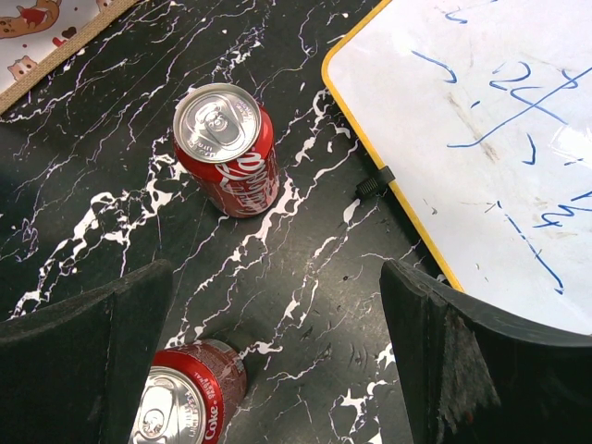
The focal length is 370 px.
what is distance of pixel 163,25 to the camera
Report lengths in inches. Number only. 14.7
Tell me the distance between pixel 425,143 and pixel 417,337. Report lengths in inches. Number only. 8.4
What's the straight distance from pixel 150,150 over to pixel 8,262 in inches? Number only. 6.2
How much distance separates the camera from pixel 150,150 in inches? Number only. 13.4
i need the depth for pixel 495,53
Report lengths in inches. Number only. 10.2
